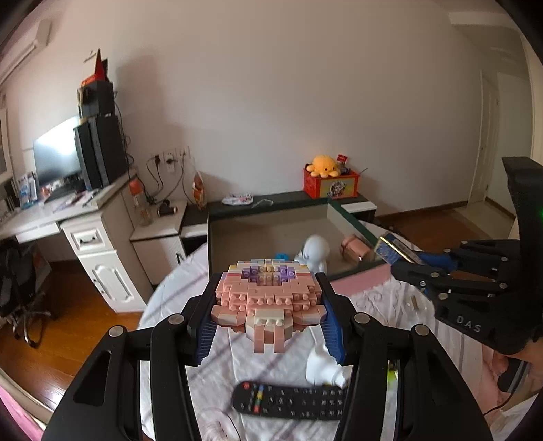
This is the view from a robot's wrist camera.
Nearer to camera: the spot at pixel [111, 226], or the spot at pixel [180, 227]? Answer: the spot at pixel [111, 226]
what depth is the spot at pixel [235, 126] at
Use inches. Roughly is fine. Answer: 46 in
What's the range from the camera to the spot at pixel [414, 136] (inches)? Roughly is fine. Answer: 58 in
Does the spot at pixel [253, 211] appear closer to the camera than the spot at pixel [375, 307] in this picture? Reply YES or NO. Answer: NO
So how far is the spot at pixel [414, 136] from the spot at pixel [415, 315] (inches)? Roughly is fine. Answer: 73 in
